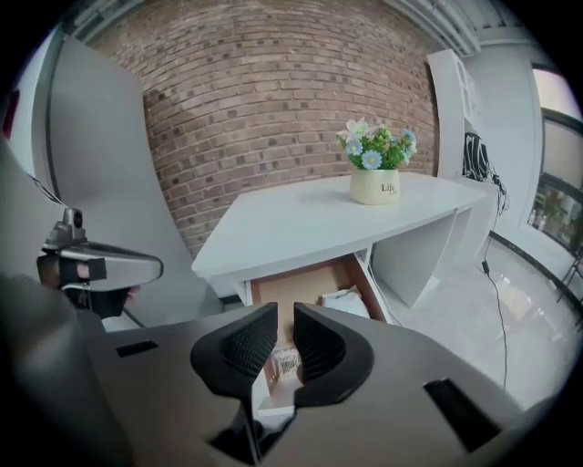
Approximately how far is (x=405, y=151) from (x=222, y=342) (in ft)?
1.302

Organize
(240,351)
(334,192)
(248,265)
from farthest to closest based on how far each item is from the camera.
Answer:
(334,192) → (248,265) → (240,351)

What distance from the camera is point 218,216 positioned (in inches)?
27.96

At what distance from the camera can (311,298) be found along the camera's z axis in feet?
1.221

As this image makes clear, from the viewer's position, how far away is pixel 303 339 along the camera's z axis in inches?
3.64

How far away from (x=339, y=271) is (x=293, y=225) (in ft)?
0.826

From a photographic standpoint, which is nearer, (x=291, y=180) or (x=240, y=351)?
(x=240, y=351)

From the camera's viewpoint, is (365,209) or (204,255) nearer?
(204,255)

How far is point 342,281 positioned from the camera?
39.8 centimetres

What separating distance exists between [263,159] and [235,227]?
0.496 metres

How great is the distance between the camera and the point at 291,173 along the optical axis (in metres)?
0.698

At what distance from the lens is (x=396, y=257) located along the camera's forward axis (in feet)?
2.460

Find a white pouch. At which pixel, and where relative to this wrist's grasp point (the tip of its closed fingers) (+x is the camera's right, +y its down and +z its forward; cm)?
[346, 302], offset (15.0, 11.7, 20.9)

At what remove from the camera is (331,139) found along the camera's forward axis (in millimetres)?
651

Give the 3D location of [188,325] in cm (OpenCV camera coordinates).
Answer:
(-5.4, 4.8, 5.6)

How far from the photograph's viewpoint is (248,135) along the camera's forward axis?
56.7 cm

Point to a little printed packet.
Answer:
[284, 365]

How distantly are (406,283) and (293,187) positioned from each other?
885 mm

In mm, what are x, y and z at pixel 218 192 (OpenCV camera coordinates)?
(-374, -221, 656)

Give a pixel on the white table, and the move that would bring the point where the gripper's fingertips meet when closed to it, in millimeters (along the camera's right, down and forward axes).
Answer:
(301, 223), offset (30, -75, 158)
